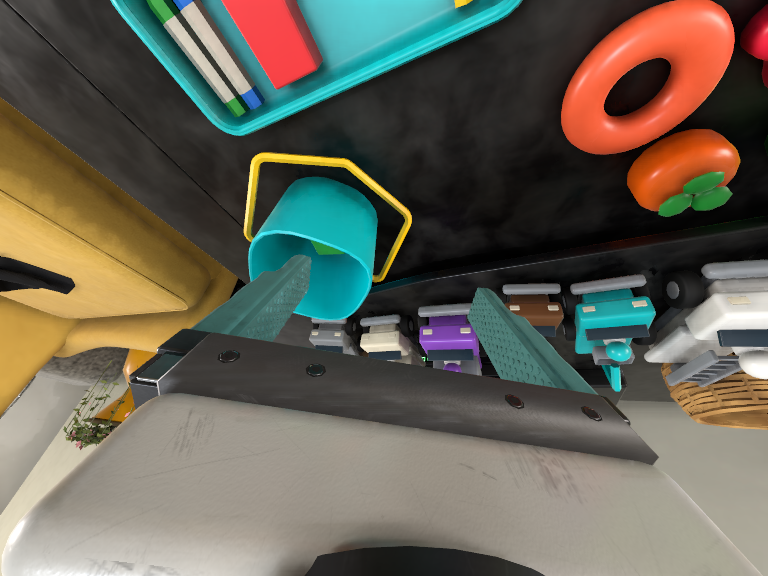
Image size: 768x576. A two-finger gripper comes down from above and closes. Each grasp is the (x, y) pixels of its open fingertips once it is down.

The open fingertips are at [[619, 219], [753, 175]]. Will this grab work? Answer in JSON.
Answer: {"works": false, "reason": "slips"}

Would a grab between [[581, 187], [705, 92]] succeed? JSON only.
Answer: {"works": false, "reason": "misses"}

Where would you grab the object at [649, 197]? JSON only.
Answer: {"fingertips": [[614, 193], [757, 140]]}

